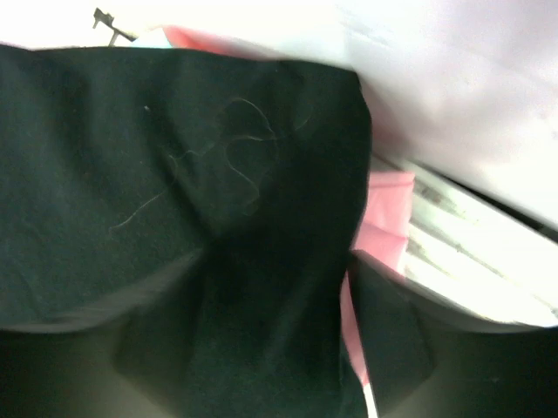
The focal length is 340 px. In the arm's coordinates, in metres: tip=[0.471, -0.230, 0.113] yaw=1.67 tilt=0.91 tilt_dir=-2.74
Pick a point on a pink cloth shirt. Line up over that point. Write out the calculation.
Pink cloth shirt: pixel (389, 209)
Going straight down, the gripper lands at: (270, 250)
Error right in the picture ≈ 0.044 m
Error up in the picture ≈ 0.017 m
Picture right, in the arm's axes = (cos(yaw), sin(yaw)) = (cos(1.67), sin(1.67)) = (-0.099, 0.995)
Picture up, in the arm's axes = (-sin(yaw), cos(yaw)) = (-0.995, -0.099)
Move = error right × picture right + error up × picture up = 0.044 × (-0.099, 0.995) + 0.017 × (-0.995, -0.099) = (-0.021, 0.042) m
Goal = tip + move = (0.471, -0.230) + (-0.021, 0.042) = (0.450, -0.188) m
Distance to move = √((-0.021)² + 0.042²) = 0.047 m
Lined up to begin with (within 0.02 m)? 0.047 ≥ 0.02, so no
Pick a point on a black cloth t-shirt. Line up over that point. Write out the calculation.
Black cloth t-shirt: pixel (174, 192)
Going straight down, the gripper lands at: (270, 250)
Error right in the picture ≈ -0.046 m
Error up in the picture ≈ 0.025 m
Picture right, in the arm's axes = (cos(yaw), sin(yaw)) = (cos(1.67), sin(1.67)) = (-0.099, 0.995)
Picture up, in the arm's axes = (-sin(yaw), cos(yaw)) = (-0.995, -0.099)
Move = error right × picture right + error up × picture up = -0.046 × (-0.099, 0.995) + 0.025 × (-0.995, -0.099) = (-0.020, -0.048) m
Goal = tip + move = (0.471, -0.230) + (-0.020, -0.048) = (0.451, -0.278) m
Distance to move = √((-0.020)² + (-0.048)²) = 0.052 m
Lined up to begin with (within 0.02 m)? 0.052 ≥ 0.02, so no
